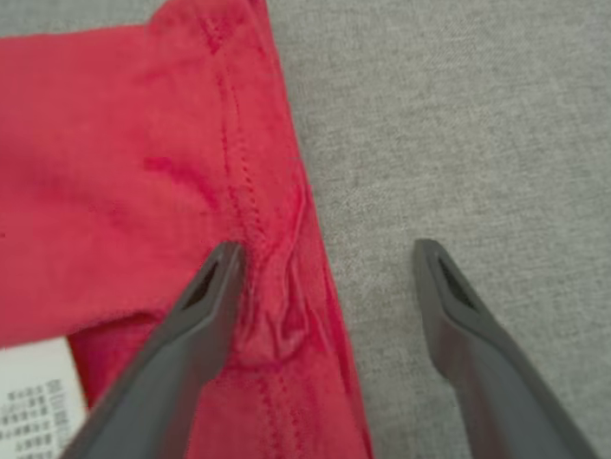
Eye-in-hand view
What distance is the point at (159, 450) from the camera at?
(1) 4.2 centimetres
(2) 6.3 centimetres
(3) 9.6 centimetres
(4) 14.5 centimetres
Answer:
2
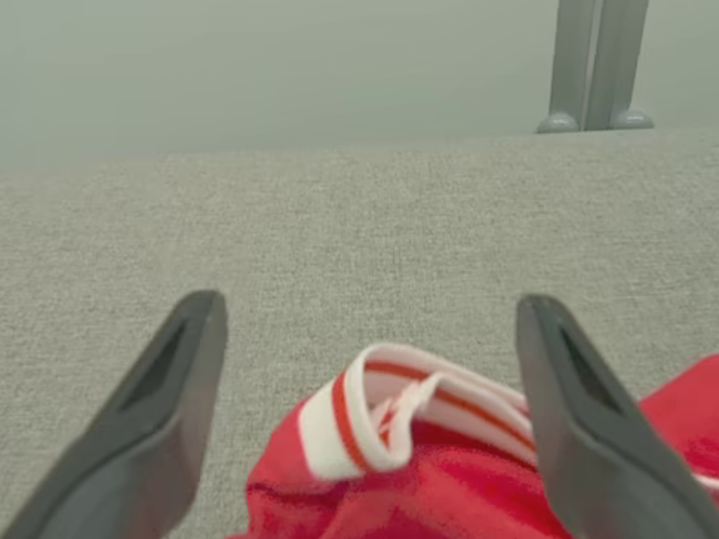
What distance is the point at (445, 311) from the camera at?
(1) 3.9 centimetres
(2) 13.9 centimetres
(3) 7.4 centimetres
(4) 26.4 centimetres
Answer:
4
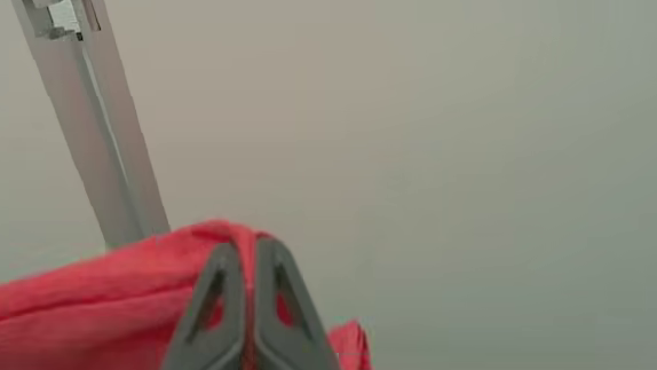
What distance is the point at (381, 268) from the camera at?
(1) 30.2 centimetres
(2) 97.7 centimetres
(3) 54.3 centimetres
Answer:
3
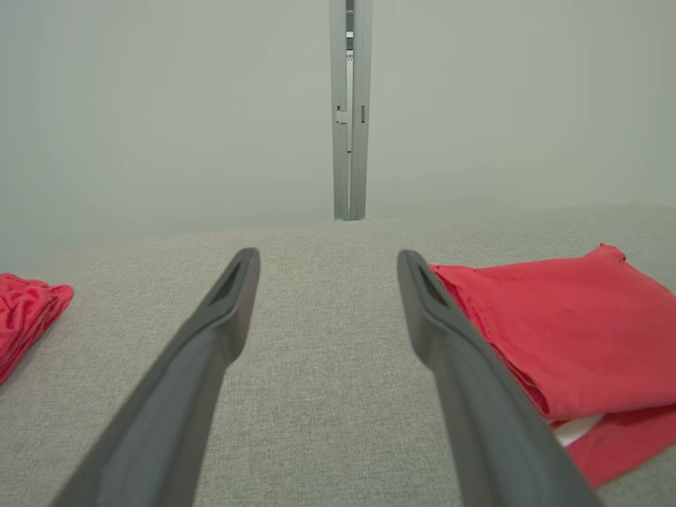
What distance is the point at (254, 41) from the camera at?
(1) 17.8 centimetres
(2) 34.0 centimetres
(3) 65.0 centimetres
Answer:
3
